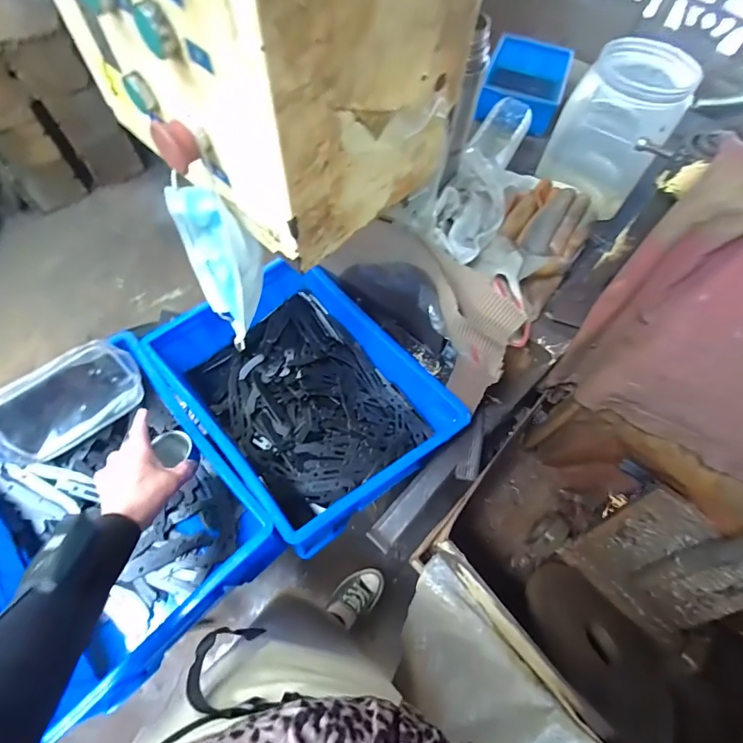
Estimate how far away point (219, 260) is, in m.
0.409
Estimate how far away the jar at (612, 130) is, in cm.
57.7
